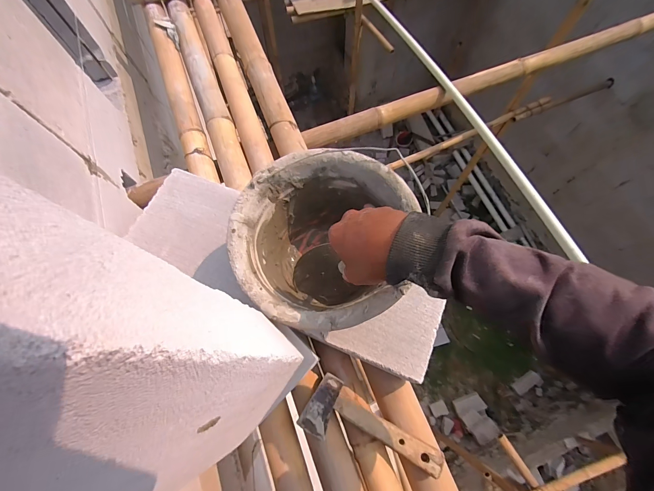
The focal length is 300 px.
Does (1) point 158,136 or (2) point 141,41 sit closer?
(1) point 158,136

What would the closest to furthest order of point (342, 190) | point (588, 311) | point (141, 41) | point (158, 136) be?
point (588, 311) → point (342, 190) → point (158, 136) → point (141, 41)

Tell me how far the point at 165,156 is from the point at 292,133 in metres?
0.643

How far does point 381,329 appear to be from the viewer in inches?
19.80

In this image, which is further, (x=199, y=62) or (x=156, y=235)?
(x=199, y=62)

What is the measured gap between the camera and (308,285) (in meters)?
0.508

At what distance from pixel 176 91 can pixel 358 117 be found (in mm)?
485

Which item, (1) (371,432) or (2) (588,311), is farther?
(1) (371,432)

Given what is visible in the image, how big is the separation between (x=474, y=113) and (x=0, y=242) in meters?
0.946

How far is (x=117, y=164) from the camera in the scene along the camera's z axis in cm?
72.7

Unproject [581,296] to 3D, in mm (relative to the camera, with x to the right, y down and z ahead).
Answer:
(187, 38, 221)

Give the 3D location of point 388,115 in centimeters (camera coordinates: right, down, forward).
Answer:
(18.1, -37.9, 88.3)

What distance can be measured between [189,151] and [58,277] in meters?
0.751

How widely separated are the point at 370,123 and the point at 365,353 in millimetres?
646

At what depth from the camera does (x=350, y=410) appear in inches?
20.42

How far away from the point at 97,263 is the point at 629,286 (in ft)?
1.051

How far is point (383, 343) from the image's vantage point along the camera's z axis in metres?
0.496

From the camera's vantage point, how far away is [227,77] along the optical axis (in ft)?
2.729

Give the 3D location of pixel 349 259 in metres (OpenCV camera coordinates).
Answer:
(0.023, 0.014, 0.307)

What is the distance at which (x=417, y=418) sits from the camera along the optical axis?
525 millimetres

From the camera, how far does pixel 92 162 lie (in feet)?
2.046

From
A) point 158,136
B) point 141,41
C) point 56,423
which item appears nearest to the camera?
point 56,423

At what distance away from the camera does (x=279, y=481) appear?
497 millimetres
